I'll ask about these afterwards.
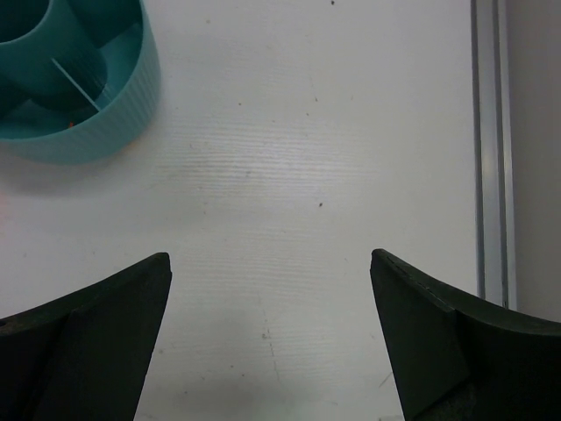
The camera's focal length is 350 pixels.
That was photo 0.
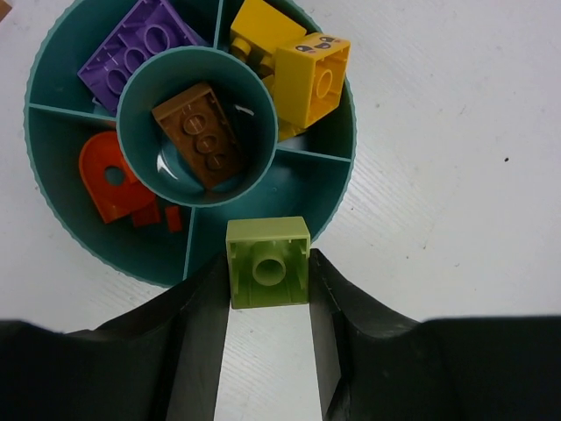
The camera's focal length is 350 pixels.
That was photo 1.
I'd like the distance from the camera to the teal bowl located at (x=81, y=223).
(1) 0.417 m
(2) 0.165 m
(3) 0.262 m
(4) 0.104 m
2
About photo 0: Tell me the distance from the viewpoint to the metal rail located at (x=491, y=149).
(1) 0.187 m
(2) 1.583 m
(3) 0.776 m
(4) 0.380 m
4
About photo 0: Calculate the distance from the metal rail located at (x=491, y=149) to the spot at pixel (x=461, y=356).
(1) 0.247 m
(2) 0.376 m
2
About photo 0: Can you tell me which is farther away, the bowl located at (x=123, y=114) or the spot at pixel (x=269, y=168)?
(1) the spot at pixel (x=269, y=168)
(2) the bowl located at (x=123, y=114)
1
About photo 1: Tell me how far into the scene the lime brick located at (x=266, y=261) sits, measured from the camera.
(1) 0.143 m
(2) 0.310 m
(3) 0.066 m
1
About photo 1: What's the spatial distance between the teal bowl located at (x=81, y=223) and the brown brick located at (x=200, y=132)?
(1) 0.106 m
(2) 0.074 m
2
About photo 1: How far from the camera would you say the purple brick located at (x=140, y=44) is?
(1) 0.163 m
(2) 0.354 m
1
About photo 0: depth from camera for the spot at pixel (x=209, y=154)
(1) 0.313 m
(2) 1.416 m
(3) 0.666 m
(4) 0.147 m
1
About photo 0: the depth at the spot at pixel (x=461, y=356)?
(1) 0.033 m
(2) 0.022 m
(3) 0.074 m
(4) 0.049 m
3
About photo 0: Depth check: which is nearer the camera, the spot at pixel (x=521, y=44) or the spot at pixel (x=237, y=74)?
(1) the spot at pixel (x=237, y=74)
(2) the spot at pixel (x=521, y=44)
1
